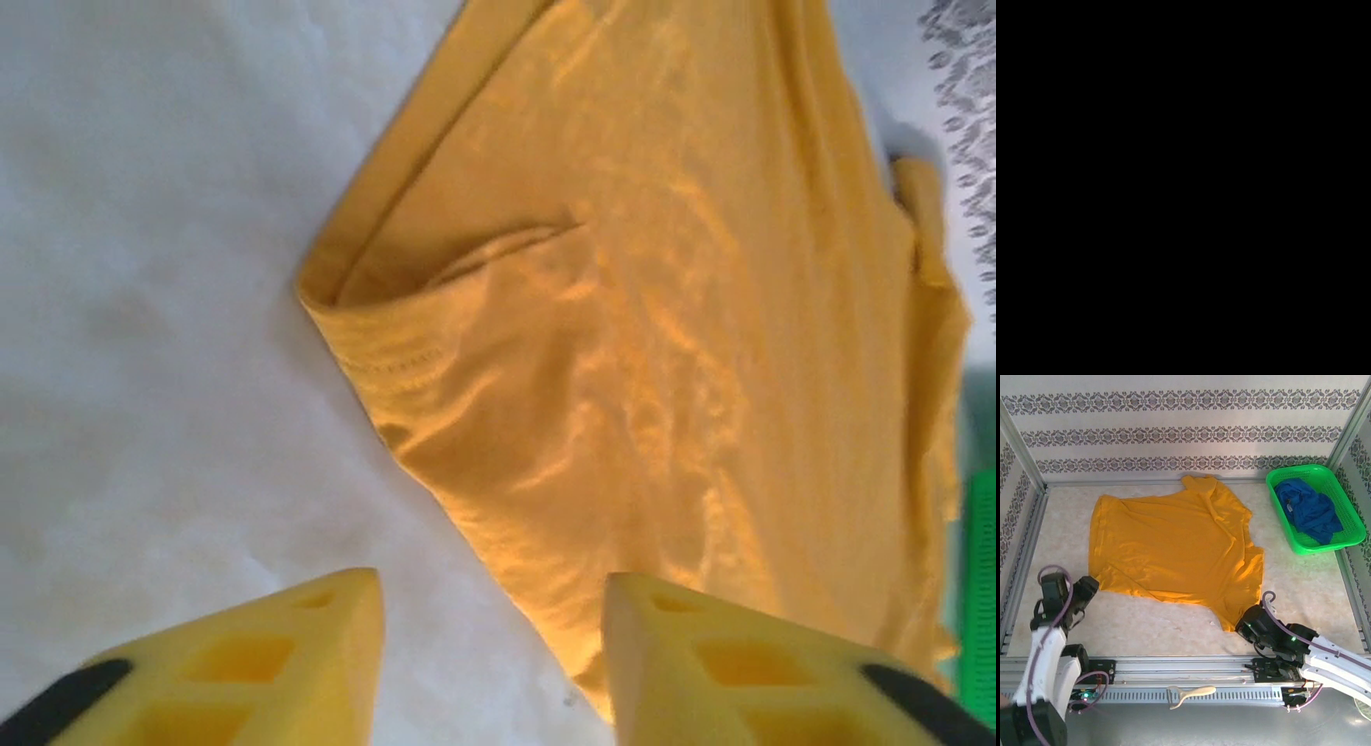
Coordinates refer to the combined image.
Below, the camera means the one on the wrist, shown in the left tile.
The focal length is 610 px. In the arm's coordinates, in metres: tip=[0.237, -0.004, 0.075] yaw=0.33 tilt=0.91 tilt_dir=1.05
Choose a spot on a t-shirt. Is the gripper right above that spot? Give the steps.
T-shirt: pixel (654, 311)
Where the gripper would land: (295, 545)
Gap right in the picture ≈ 0.149 m
Gap up in the picture ≈ 0.076 m
Picture right, in the arm's axes = (cos(yaw), sin(yaw)) = (cos(0.33), sin(0.33)) = (0.946, 0.324)
Picture up, in the arm's axes = (-sin(yaw), cos(yaw)) = (-0.324, 0.946)
Move = gap right * picture right + gap up * picture up = 0.149 * (0.946, 0.324) + 0.076 * (-0.324, 0.946) = (0.116, 0.120) m
Target = tip + move = (0.237, -0.004) + (0.116, 0.120) = (0.353, 0.116) m
Length of the move = sqrt(0.116^2 + 0.120^2) = 0.167 m
Lined up (within 0.02 m)? 0.167 >= 0.02, so no
